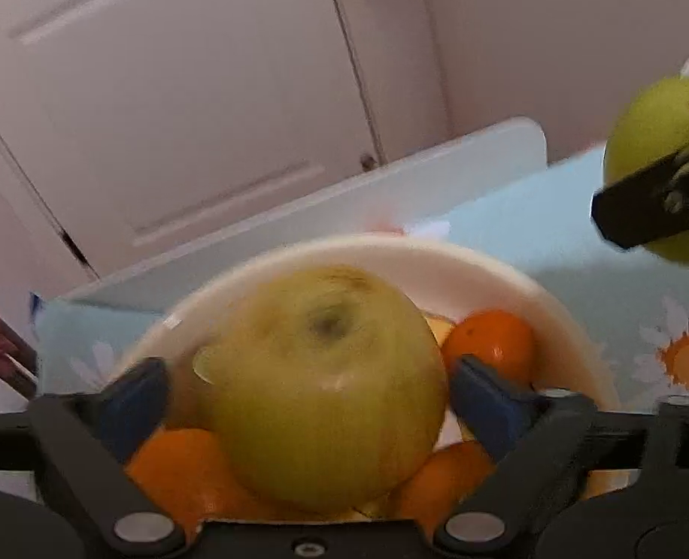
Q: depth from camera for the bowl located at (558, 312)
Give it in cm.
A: Estimated at 19.3 centimetres.
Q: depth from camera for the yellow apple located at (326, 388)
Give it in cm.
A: Estimated at 13.3 centimetres.
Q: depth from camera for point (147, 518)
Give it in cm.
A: Estimated at 6.3 centimetres.
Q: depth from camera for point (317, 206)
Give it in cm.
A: Estimated at 26.4 centimetres.
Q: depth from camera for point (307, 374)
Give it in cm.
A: Estimated at 13.5 centimetres.
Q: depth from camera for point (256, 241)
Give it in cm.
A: Estimated at 26.4 centimetres.
